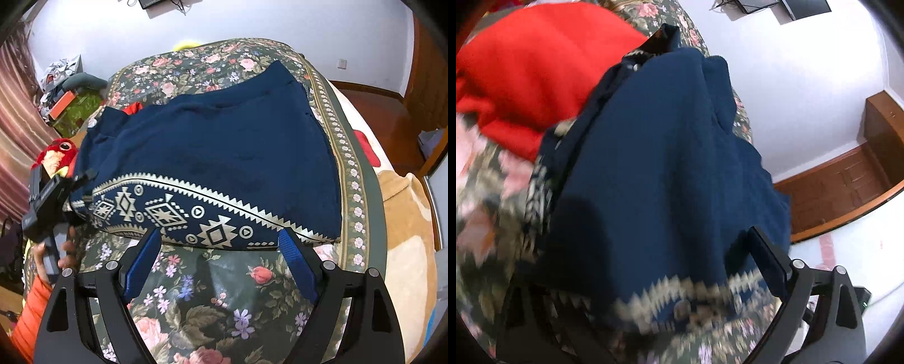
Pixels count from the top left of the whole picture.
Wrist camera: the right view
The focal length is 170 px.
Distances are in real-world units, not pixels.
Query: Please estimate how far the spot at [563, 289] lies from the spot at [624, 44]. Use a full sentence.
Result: A straight line from the spot at [563, 289] to the spot at [624, 44] would be 19.5 cm long.
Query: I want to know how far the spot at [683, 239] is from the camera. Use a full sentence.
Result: The spot at [683, 239] is at a depth of 7.6 cm.
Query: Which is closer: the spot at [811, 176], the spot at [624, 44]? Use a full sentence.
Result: In the depth comparison of the spot at [811, 176] and the spot at [624, 44], the closer one is the spot at [624, 44].
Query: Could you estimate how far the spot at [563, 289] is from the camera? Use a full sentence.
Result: From the viewpoint of this photo, the spot at [563, 289] is 5.1 cm away.
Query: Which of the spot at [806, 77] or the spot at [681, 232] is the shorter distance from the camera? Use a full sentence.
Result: Measured from the camera, the closer of the spot at [806, 77] and the spot at [681, 232] is the spot at [681, 232].
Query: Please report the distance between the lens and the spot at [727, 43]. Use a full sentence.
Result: The camera's distance to the spot at [727, 43] comes out to 88.3 cm.
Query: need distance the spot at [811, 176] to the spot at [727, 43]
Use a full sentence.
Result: From the spot at [811, 176] to the spot at [727, 43] it is 178.4 cm.
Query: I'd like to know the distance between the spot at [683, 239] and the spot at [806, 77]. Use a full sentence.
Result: Between the spot at [683, 239] and the spot at [806, 77], the distance is 164.2 cm.
